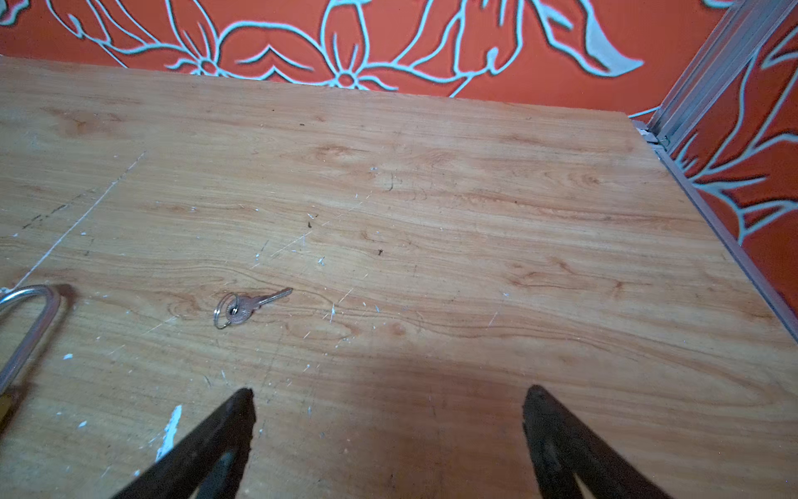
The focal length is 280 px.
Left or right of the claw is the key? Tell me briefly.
In this image, the key sits on the gripper's left.
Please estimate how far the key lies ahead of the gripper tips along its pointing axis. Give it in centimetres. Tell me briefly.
The approach depth from the fingertips to the key is about 9.3 centimeters.
